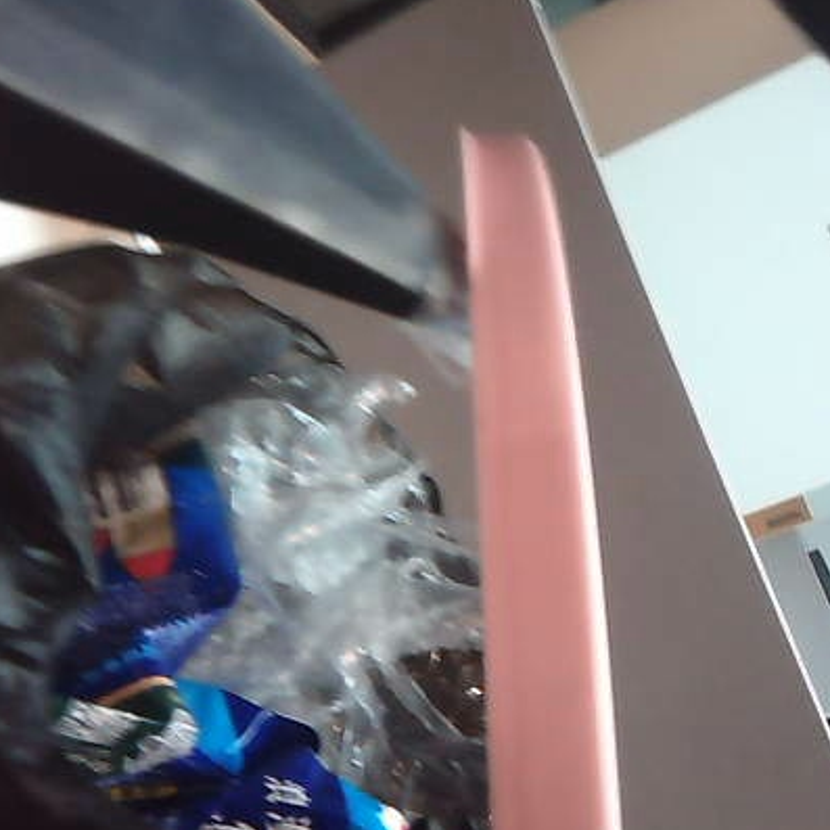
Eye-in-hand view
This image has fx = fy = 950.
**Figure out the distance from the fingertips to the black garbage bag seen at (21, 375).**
4.4 inches

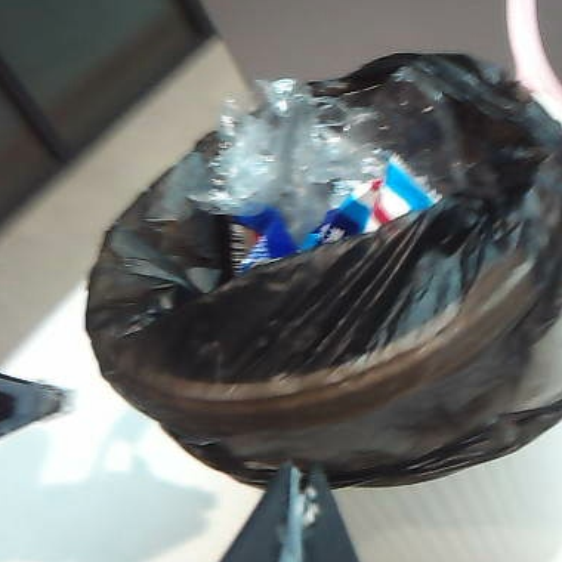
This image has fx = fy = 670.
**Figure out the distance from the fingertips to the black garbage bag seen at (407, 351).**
6.0 inches

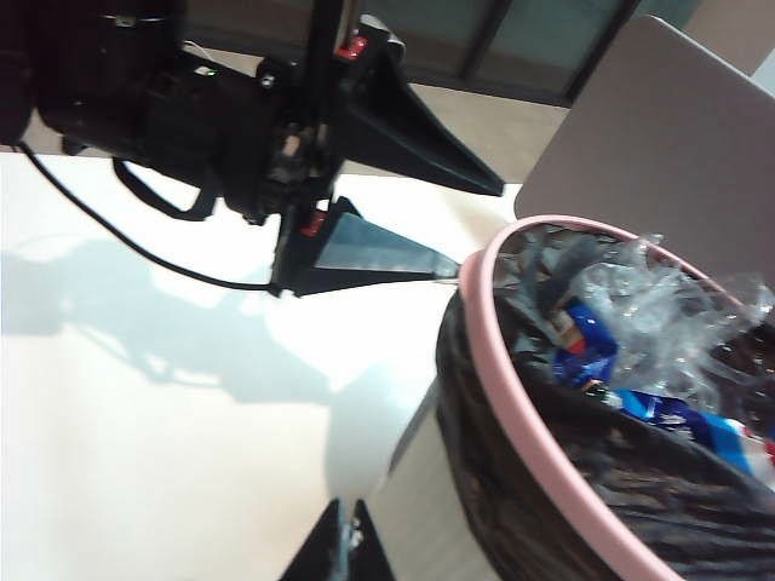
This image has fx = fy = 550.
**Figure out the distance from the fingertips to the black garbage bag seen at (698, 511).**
6.7 inches

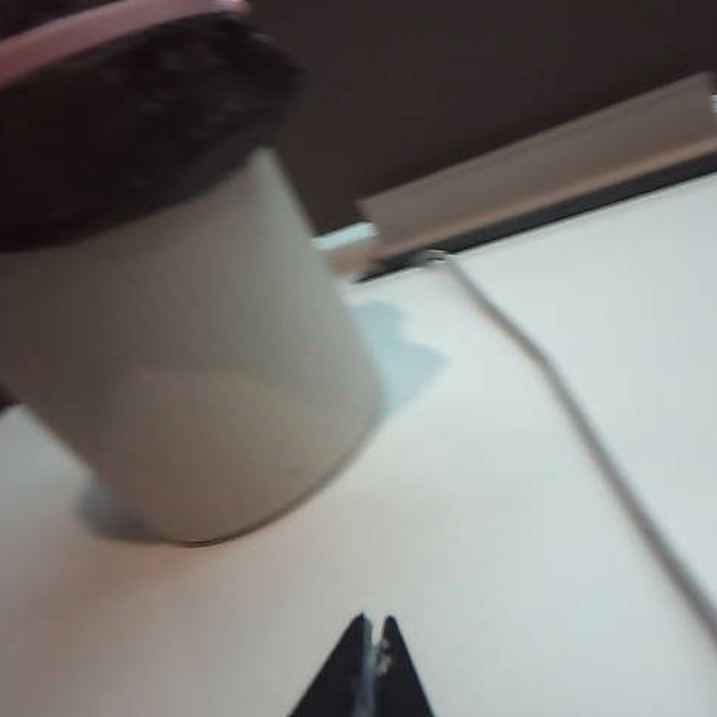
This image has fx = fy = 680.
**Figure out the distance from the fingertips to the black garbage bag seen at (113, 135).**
10.8 inches

